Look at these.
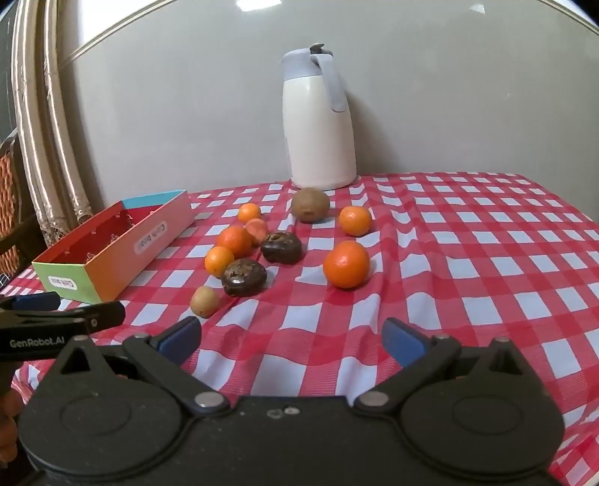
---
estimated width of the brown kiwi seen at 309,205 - 0.051 m
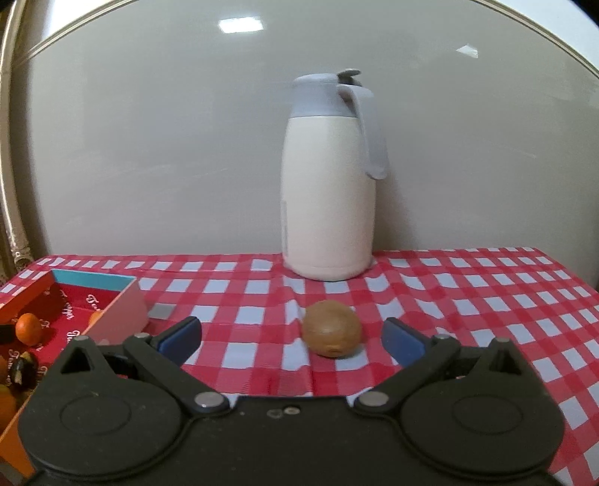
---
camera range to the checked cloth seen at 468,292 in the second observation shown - 0.311 m
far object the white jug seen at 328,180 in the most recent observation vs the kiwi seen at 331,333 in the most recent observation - The white jug
